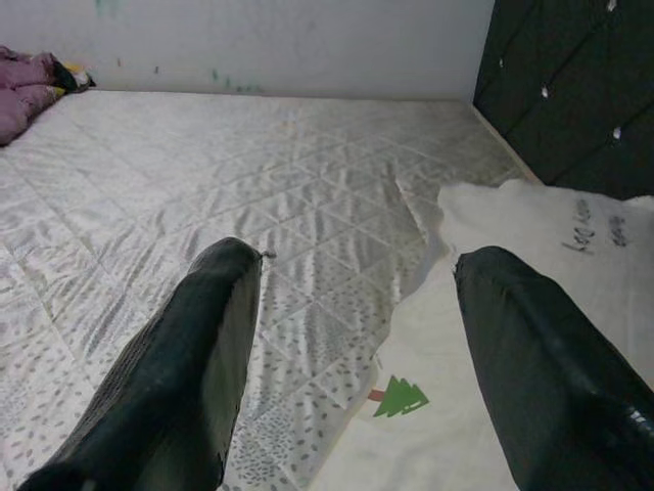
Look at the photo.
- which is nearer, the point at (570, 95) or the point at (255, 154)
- the point at (570, 95)
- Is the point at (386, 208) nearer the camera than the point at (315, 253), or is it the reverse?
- the point at (315, 253)
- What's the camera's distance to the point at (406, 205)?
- 85.4 cm
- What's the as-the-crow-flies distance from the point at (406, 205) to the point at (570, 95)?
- 39.9 cm
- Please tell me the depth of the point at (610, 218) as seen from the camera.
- 54.0 cm
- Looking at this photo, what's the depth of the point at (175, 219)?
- 77.8 cm
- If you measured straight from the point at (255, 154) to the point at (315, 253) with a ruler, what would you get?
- 39.8 cm
